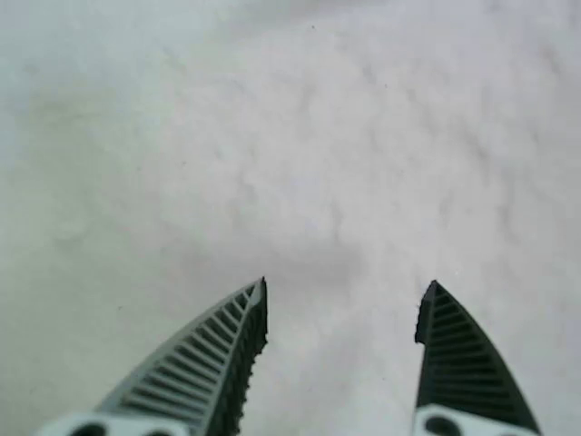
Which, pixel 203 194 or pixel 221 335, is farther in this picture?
pixel 203 194

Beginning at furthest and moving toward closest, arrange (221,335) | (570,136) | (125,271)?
(125,271) > (570,136) > (221,335)

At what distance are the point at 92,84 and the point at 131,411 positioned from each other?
0.454ft

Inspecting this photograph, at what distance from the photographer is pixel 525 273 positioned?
0.466 ft

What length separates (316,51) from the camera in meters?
0.155

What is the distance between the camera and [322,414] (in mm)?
150

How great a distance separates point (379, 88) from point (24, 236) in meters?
0.153

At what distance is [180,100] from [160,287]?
0.074 metres

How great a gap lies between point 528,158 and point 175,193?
0.425ft

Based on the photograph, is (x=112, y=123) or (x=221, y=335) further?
(x=112, y=123)

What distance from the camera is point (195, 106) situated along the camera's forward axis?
0.161 m

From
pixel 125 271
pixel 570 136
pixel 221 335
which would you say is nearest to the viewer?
pixel 221 335

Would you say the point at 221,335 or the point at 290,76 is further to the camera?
the point at 290,76

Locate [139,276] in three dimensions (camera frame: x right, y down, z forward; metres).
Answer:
(-0.059, 0.022, 0.161)

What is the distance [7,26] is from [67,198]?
8.0cm

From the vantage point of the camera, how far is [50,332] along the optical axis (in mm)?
165

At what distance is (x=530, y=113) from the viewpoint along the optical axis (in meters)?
0.144

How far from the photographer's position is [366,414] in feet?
0.484

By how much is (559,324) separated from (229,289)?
0.382 feet

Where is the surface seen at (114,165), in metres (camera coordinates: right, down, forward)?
(-0.070, -0.022, 0.164)

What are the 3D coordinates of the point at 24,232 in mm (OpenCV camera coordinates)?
(-109, 5, 169)

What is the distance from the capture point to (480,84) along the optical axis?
14.6 cm

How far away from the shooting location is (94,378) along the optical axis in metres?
0.162
